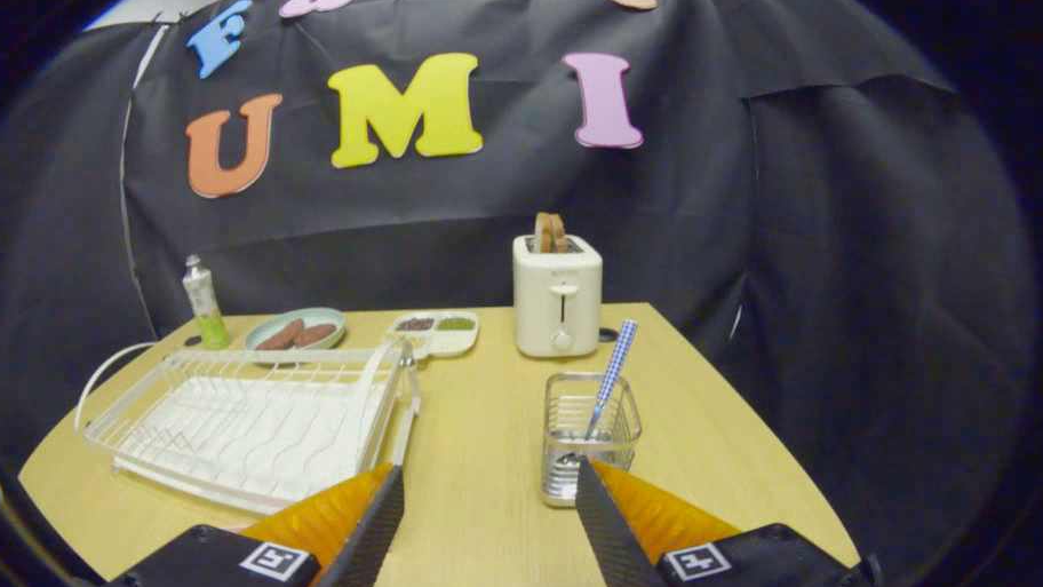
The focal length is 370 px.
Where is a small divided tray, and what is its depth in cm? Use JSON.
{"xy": [437, 333], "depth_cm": 64.0}
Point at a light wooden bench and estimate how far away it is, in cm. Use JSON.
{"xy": [485, 547], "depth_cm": 24.9}
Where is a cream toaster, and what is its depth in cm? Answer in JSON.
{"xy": [556, 295], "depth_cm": 49.7}
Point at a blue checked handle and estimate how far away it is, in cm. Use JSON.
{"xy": [610, 373], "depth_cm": 29.7}
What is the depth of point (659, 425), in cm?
39.2
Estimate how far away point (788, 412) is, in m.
0.61
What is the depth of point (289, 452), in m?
0.34
